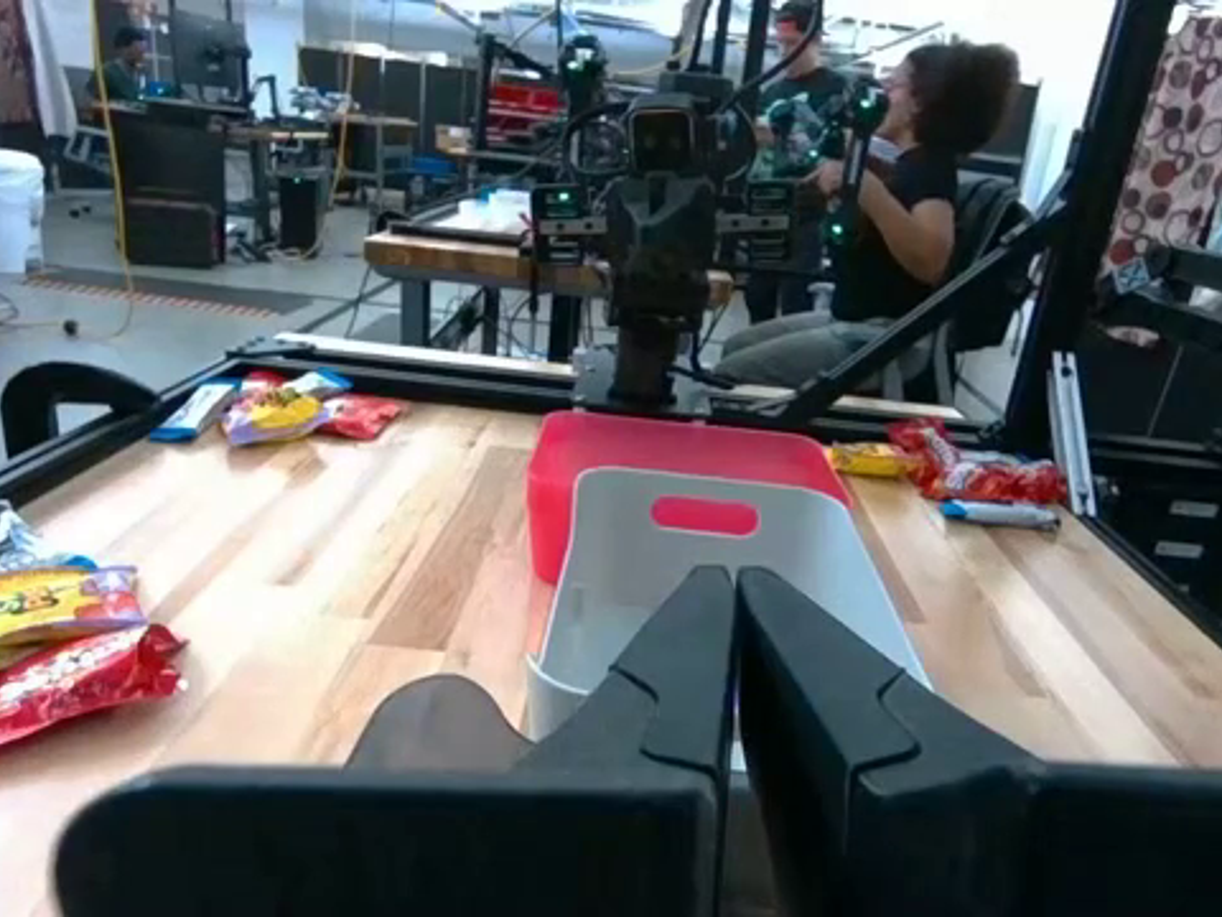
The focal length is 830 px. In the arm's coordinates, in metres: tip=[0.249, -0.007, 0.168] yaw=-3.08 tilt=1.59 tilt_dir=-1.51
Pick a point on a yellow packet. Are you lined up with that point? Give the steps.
Yellow packet: at (57, 602)
Spot straight below the gripper: below the image
Offset right in the image ≈ -0.276 m
Offset up in the image ≈ 0.235 m
Image right, in the arm's axes = (cos(yaw), sin(yaw)) = (cos(-3.08), sin(-3.08)) = (-0.998, -0.062)
Image up, in the arm's axes = (-sin(yaw), cos(yaw)) = (0.062, -0.998)
Move = offset right × image right + offset up × image up = -0.276 × (-0.998, -0.062) + 0.235 × (0.062, -0.998) = (0.290, -0.217) m
New position = tip + move = (0.249, -0.007) + (0.290, -0.217) = (0.539, -0.224) m
Distance to move = √(0.290² + (-0.217)²) = 0.362 m
Lined up (within 0.02 m)? 0.362 ≥ 0.02, so no
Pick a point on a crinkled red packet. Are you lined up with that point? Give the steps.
Crinkled red packet: at (108, 671)
Spot straight below the gripper: below the image
Offset right in the image ≈ -0.225 m
Offset up in the image ≈ 0.191 m
Image right, in the arm's axes = (cos(yaw), sin(yaw)) = (cos(-3.08), sin(-3.08)) = (-0.998, -0.062)
Image up, in the arm's axes = (-sin(yaw), cos(yaw)) = (0.062, -0.998)
Move = offset right × image right + offset up × image up = -0.225 × (-0.998, -0.062) + 0.191 × (0.062, -0.998) = (0.236, -0.177) m
New position = tip + move = (0.249, -0.007) + (0.236, -0.177) = (0.485, -0.184) m
Distance to move = √(0.236² + (-0.177)²) = 0.295 m
Lined up (within 0.02 m)? 0.295 ≥ 0.02, so no
